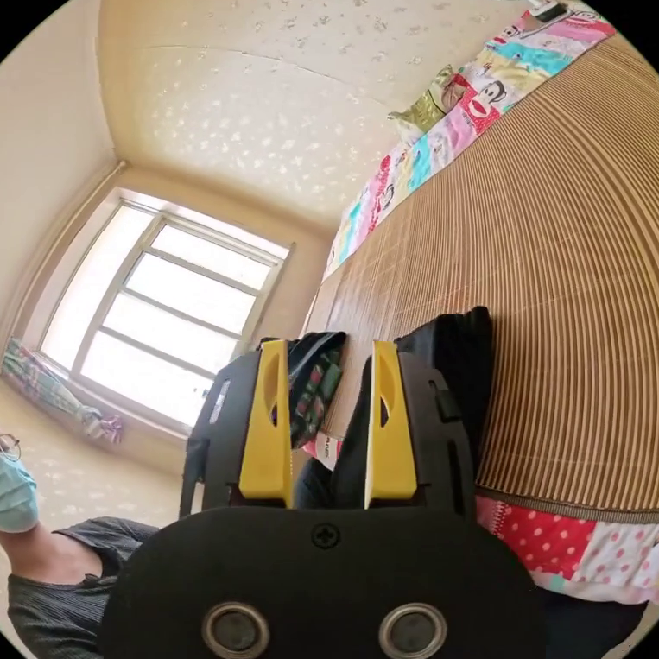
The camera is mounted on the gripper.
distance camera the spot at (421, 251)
584 millimetres

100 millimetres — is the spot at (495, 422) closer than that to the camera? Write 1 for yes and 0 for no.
0

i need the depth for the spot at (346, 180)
1570 millimetres

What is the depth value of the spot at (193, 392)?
1700 millimetres

